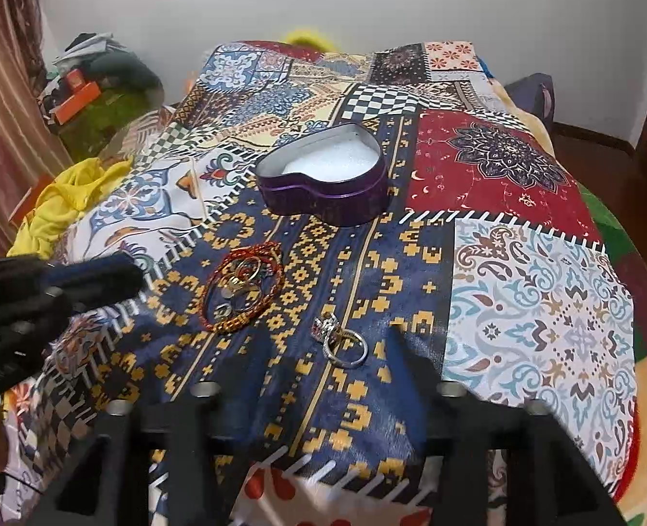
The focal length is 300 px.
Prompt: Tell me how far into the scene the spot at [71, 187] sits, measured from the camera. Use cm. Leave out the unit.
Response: 50.2

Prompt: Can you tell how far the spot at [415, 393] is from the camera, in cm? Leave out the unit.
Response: 7.9

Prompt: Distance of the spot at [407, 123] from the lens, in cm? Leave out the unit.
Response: 27.4

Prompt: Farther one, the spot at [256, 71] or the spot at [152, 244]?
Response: spot at [256, 71]

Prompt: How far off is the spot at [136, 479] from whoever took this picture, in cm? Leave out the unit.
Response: 4.8

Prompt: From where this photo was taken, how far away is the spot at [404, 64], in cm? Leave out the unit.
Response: 57.6

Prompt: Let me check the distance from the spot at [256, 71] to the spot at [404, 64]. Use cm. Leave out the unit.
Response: 34.8

